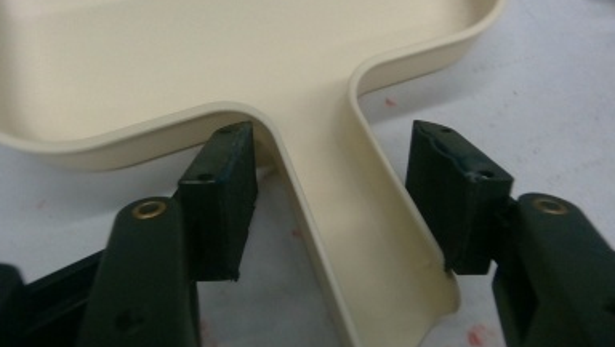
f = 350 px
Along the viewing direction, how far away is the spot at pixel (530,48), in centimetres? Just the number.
13.3
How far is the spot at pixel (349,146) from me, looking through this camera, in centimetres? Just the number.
11.4
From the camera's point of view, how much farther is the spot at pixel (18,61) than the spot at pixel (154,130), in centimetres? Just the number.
2.8
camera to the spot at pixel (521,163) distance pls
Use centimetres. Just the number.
11.3
